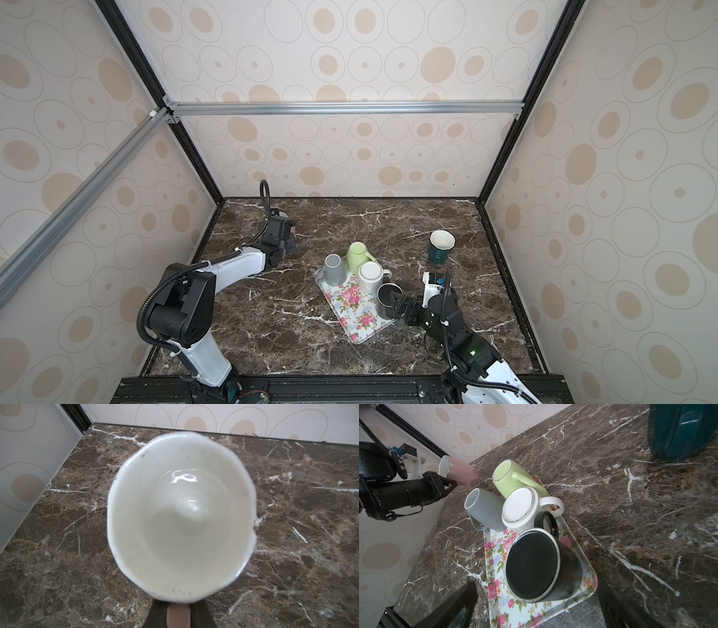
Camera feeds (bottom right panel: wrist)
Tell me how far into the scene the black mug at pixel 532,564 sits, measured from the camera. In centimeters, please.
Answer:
14.7
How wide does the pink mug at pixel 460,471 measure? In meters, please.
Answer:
0.070
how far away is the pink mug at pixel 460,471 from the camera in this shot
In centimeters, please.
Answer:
43.8
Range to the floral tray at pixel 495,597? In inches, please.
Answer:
10.4
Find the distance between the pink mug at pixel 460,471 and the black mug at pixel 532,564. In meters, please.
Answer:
0.441
